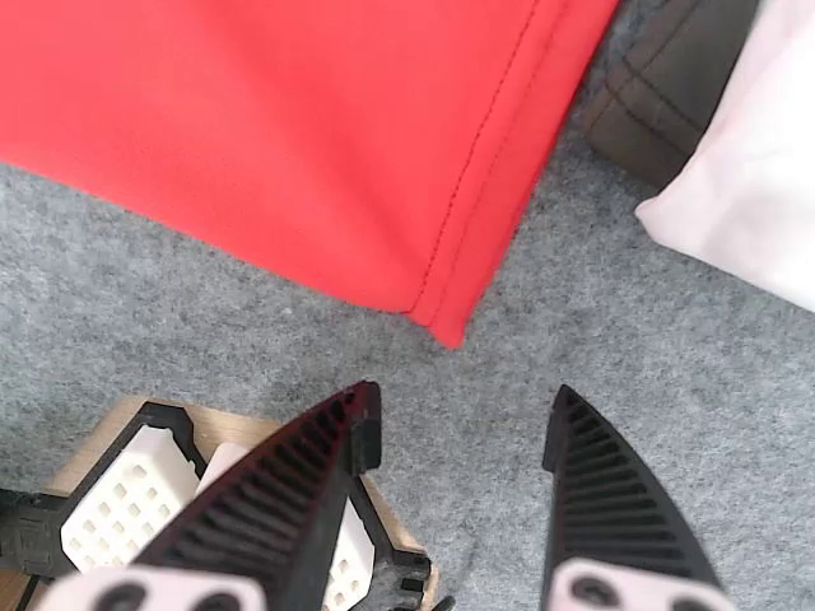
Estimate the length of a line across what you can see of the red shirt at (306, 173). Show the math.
True span ≈ 13.8 cm
Edges: (37, 173), (540, 173)
Span in the image = 540 - 37 = 503 px
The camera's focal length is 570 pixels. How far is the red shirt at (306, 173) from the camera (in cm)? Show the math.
Distance = focal length · true span / span in the image = 570 · 13.8 / 503 = 15.6 cm
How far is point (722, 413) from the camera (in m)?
0.190
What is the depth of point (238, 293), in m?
0.177
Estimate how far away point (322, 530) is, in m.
0.097
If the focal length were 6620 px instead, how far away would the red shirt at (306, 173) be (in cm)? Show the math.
Distance = focal length · true span / span in the image = 6620 · 13.8 / 503 = 181.6 cm
